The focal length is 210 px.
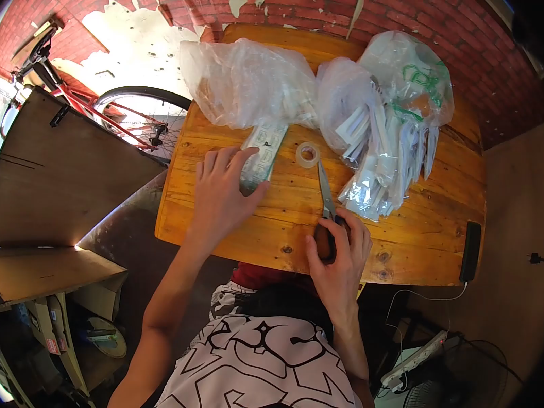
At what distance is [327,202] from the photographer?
1.212 feet

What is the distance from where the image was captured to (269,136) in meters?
0.376

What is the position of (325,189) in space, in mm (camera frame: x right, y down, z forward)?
(98, -27, 376)

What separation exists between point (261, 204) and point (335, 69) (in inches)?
10.90

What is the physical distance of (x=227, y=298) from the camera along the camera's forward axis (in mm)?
484

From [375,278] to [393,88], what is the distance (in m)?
0.356

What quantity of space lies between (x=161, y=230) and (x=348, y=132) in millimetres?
389

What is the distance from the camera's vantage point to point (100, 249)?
3.335 ft

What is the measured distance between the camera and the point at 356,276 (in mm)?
288

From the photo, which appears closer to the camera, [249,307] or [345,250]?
[345,250]

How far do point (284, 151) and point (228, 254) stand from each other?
21.4 centimetres

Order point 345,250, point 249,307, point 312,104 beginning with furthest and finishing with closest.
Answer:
point 249,307 > point 312,104 > point 345,250

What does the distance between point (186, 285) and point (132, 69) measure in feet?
3.066

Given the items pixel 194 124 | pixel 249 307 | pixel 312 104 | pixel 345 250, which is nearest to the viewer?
pixel 345 250

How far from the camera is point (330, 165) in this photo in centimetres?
38.4

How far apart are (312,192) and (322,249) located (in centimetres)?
10.4

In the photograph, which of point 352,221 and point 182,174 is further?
point 182,174

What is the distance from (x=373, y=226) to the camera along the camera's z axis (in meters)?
0.371

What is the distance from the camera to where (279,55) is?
29.0 centimetres

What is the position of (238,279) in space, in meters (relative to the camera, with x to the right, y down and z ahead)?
(-0.081, 0.190, 0.497)

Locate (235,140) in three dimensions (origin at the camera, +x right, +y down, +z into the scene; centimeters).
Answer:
(-7.0, -12.4, 38.8)

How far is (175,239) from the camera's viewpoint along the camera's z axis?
0.366m

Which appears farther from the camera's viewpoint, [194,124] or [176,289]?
[194,124]
